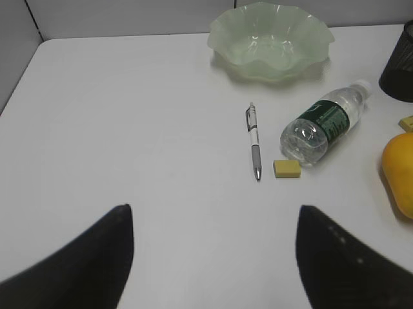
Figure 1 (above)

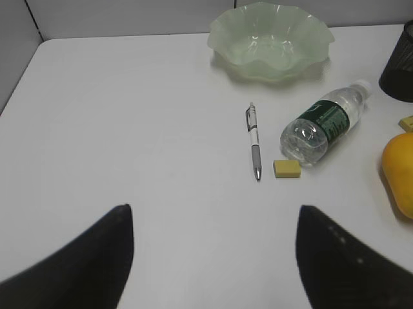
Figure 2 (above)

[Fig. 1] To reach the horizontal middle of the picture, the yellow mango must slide left.
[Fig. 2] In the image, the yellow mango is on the right.
